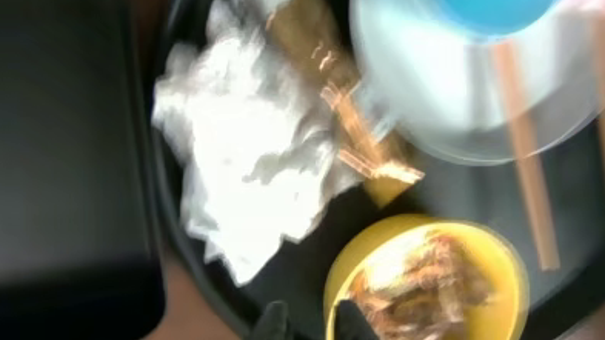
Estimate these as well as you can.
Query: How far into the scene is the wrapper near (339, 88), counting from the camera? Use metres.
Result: Estimated at 0.247 m.
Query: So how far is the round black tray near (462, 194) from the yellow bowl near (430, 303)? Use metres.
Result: Roughly 0.072 m in a straight line.
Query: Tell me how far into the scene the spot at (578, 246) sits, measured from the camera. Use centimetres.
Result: It's 35.7 cm away.
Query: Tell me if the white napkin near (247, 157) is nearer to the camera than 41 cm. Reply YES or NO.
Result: YES
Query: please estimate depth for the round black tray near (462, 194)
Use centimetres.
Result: I'd say 32.3 cm.
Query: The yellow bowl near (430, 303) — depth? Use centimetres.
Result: Depth: 31.0 cm.
